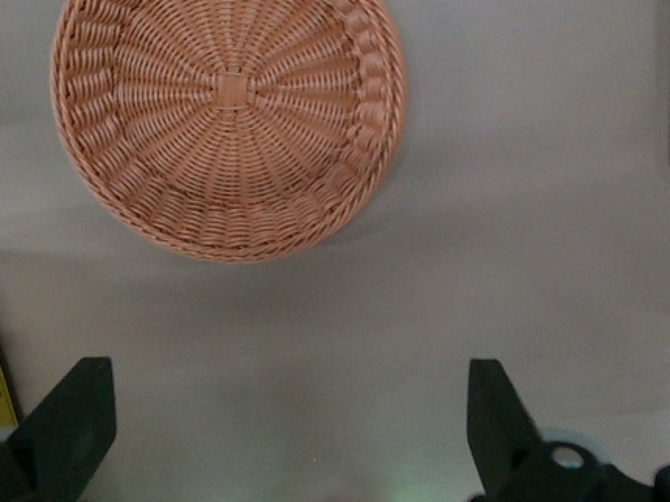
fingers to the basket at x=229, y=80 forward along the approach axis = 394 mm.
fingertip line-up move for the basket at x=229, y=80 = Left: 85 mm, then up: 73 mm.
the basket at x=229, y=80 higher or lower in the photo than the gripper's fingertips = Higher.
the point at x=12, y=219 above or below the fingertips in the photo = Above.
